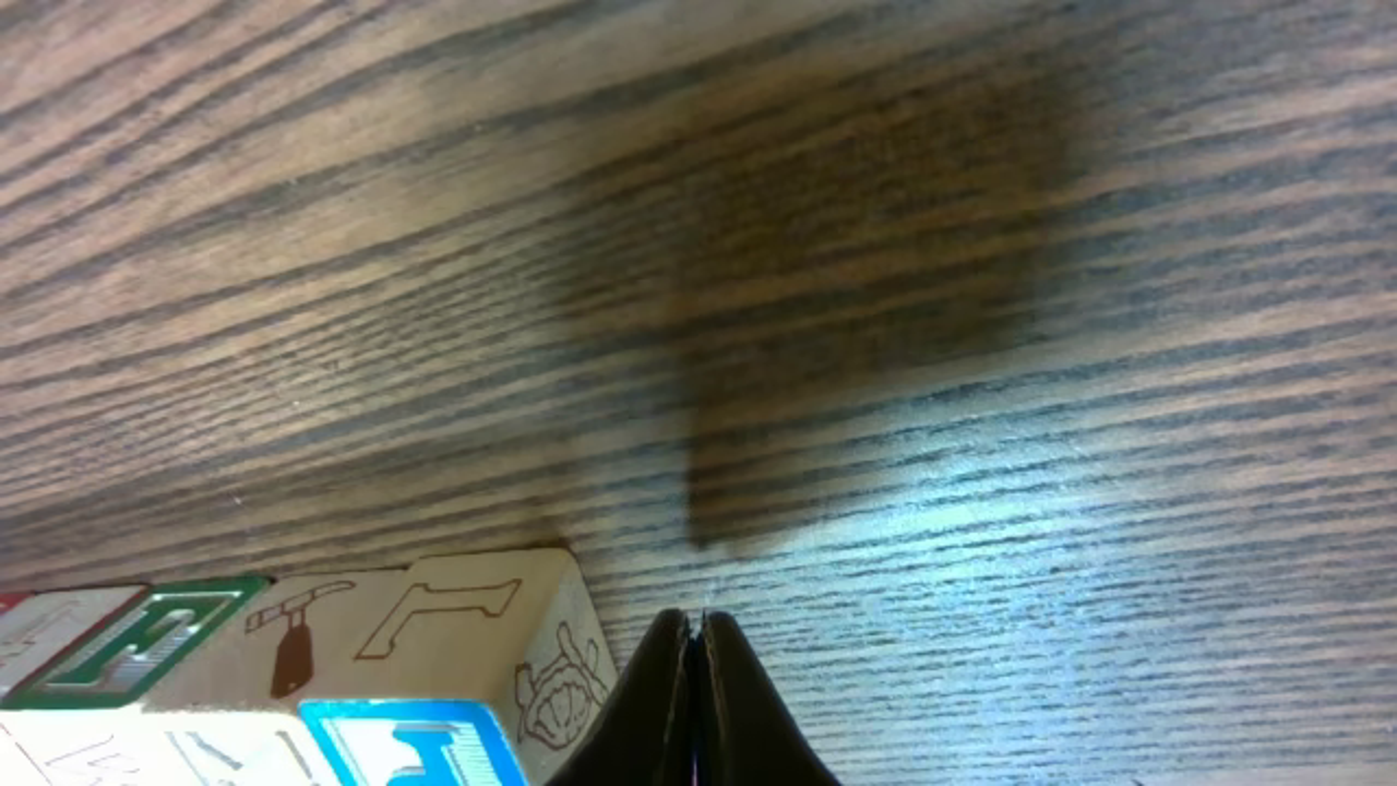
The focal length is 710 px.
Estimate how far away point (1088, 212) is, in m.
0.08
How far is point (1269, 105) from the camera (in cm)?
7.1
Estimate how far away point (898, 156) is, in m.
0.08
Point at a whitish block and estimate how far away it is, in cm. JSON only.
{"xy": [483, 667], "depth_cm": 9.2}
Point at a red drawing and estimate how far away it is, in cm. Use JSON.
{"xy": [559, 691], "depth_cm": 10.1}
